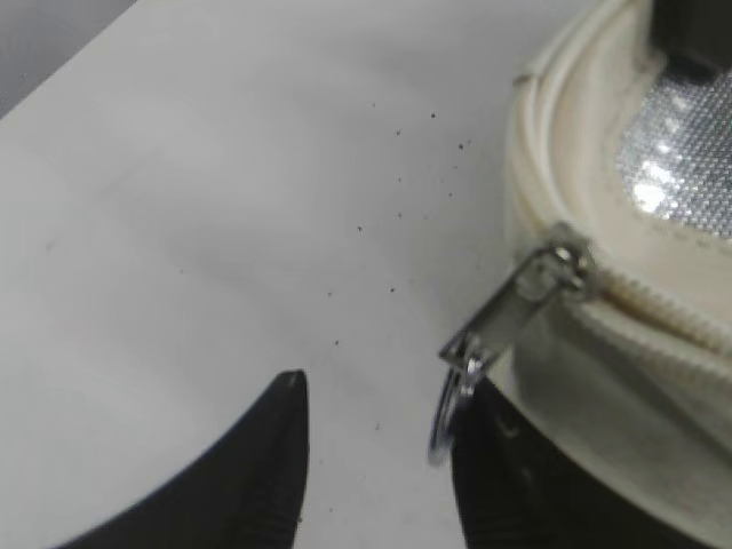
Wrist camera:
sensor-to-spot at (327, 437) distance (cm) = 23
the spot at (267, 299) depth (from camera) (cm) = 27
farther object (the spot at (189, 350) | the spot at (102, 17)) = spot at (102, 17)
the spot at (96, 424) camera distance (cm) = 25
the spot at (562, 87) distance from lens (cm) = 12
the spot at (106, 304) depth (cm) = 28
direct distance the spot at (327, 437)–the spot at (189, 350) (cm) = 8
